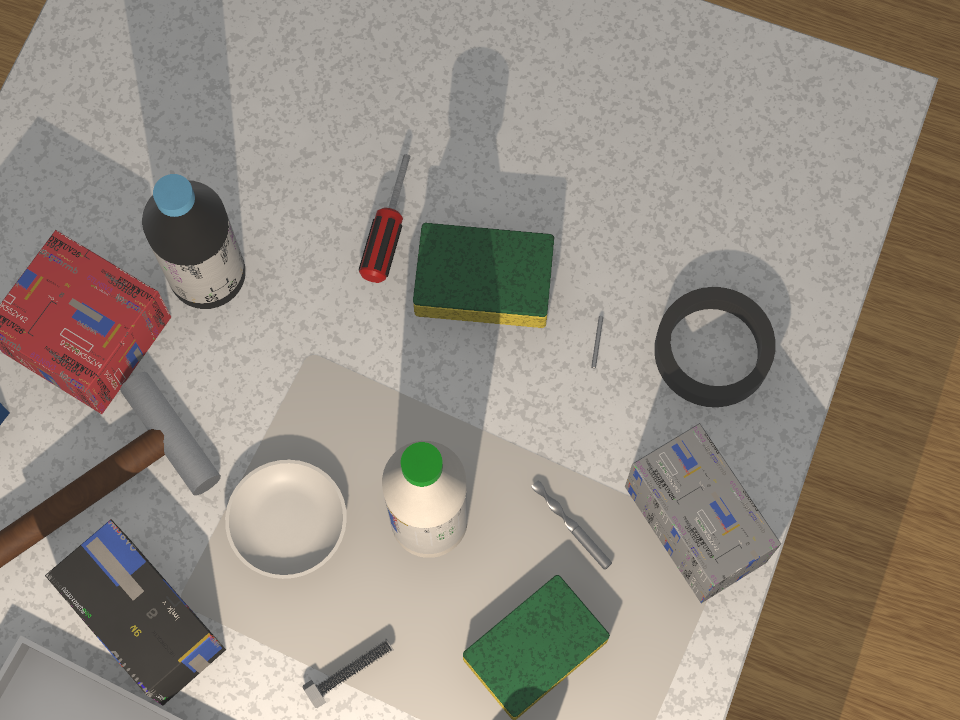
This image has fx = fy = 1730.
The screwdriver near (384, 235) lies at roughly 1.47 m from the camera.
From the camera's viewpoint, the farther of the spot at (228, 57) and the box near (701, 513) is the spot at (228, 57).
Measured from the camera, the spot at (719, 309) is 1.48 m away.
